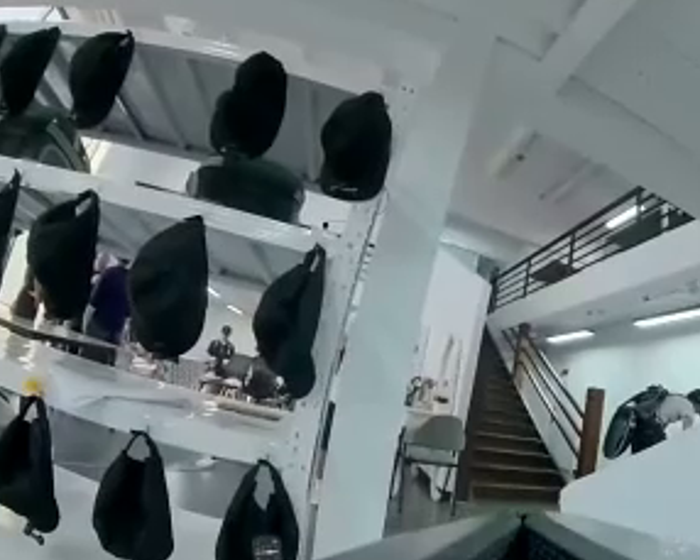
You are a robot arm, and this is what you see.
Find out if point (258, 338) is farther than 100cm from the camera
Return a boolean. False
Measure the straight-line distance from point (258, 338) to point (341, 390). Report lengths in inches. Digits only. 20.2
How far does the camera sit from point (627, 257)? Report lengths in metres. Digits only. 3.024
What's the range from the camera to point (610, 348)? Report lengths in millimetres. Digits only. 4109
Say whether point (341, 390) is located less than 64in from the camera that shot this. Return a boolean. True
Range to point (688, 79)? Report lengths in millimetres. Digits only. 1185
